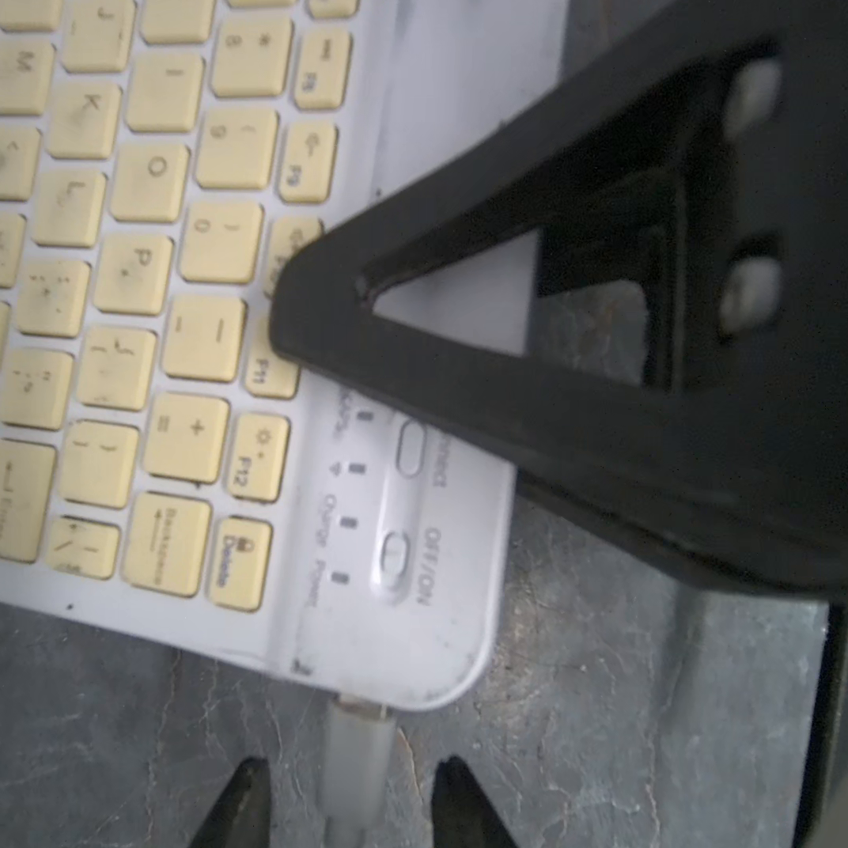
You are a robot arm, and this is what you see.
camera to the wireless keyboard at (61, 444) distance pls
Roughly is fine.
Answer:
Close to 9 centimeters.
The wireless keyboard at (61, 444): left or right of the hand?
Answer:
Left, I think.
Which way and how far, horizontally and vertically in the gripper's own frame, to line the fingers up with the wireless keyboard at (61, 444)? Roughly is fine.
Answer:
It's 5 centimeters to the left and 5 centimeters up.
